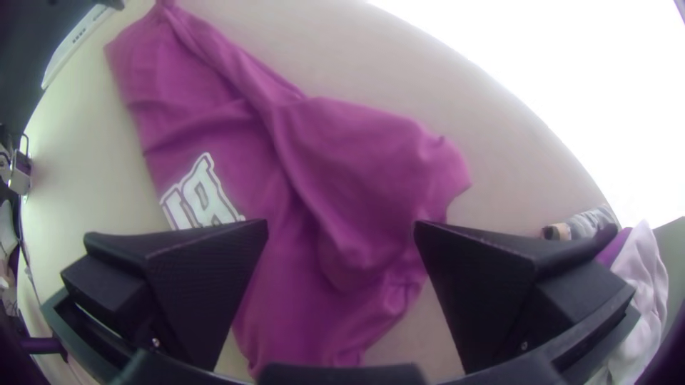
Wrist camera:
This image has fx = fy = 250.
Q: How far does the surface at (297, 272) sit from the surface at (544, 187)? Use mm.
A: Close to 264 millimeters.
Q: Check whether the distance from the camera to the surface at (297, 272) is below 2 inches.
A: no
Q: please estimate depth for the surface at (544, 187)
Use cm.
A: I'd say 20.5 centimeters.
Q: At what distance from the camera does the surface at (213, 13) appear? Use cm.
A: It's 27.9 centimeters away.
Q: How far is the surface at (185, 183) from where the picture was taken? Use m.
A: It's roughly 0.172 meters from the lens.
